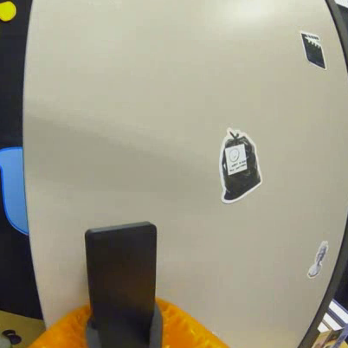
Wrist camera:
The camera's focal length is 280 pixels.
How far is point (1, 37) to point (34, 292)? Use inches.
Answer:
Approx. 35.0 inches.
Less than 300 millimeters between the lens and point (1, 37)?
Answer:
No.
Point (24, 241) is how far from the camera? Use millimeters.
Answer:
Approx. 691 millimeters.
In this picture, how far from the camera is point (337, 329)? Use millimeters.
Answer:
Approx. 420 millimeters.
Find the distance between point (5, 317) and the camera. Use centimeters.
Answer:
Approx. 65.7 centimeters.
